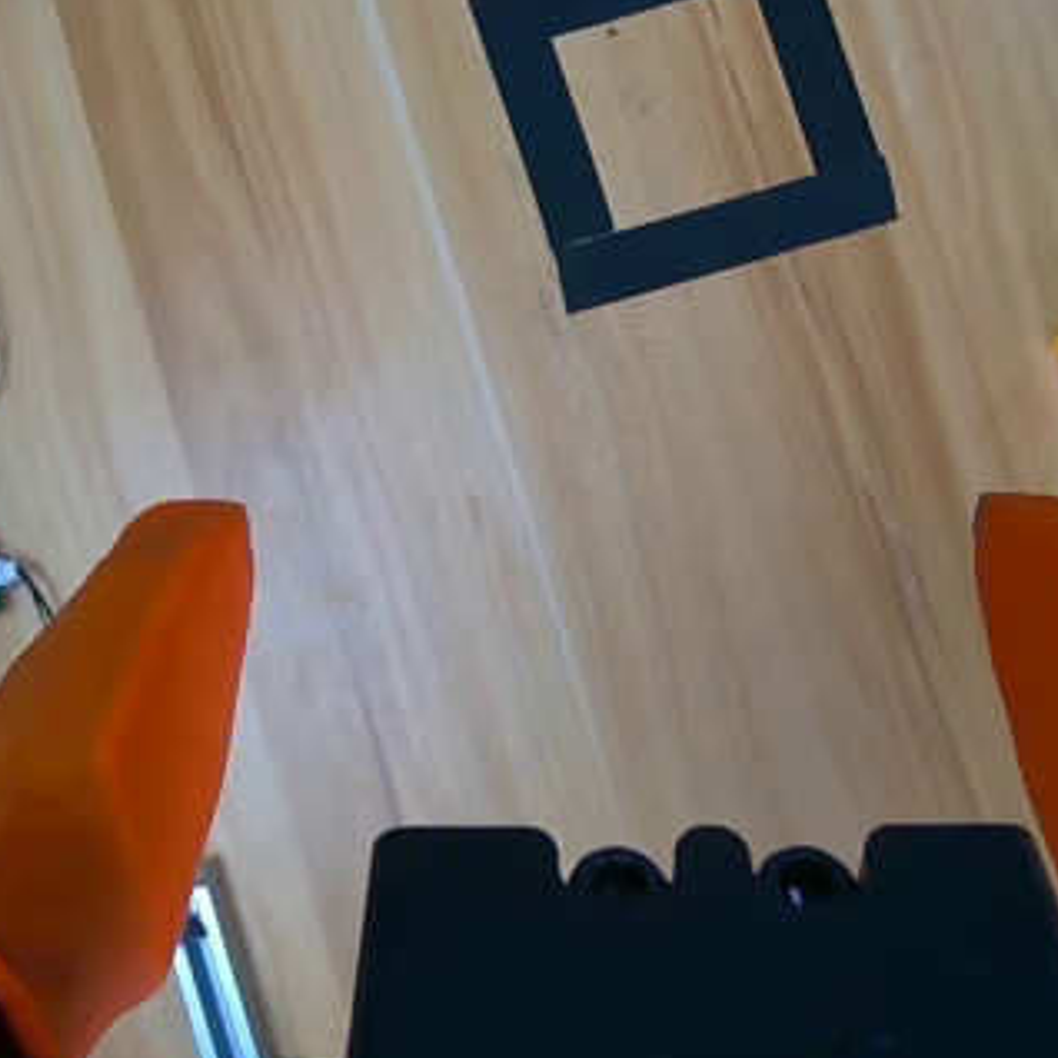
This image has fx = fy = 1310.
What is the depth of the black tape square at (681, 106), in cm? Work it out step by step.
True span ≈ 10.1 cm
Endpoints: (523, 154), (844, 57)
Apparent span = √((844 - 523)² + (154 - 57)²) = 335 px
Distance = focal length · true span / apparent span = 1310 · 10.1 / 335 = 39.5 cm
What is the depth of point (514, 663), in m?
0.379
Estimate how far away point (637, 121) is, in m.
0.389
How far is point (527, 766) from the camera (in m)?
0.377
